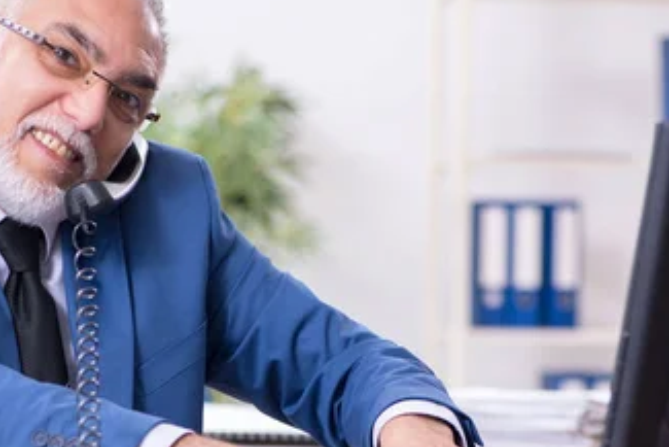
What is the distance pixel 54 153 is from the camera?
2.07 m

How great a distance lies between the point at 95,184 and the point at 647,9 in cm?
356

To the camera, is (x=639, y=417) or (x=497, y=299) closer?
(x=639, y=417)

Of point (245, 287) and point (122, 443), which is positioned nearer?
point (122, 443)

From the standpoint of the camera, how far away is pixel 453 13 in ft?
16.9

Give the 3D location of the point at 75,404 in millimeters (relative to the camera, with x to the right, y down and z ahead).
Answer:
(-228, 159, 1611)

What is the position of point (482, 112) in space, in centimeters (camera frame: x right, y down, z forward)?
(41, -31, 520)

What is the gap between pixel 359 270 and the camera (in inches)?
200

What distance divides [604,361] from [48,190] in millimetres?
3428

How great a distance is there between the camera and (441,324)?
5119mm

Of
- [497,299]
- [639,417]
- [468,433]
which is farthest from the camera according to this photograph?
[497,299]

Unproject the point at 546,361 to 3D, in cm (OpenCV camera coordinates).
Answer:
(60, 39, 520)

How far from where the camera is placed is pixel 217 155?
4.57m

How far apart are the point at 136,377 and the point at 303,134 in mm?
2976

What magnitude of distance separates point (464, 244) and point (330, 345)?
2.61 meters

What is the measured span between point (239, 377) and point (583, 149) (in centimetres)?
313

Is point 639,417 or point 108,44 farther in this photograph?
point 108,44

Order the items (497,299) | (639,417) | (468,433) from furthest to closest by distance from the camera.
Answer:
(497,299) → (468,433) → (639,417)

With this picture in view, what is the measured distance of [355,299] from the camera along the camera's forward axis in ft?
16.7

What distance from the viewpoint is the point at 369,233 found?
5084 mm

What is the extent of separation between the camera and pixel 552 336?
483cm

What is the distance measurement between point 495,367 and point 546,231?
520 mm

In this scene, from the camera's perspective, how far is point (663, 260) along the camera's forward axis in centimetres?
134
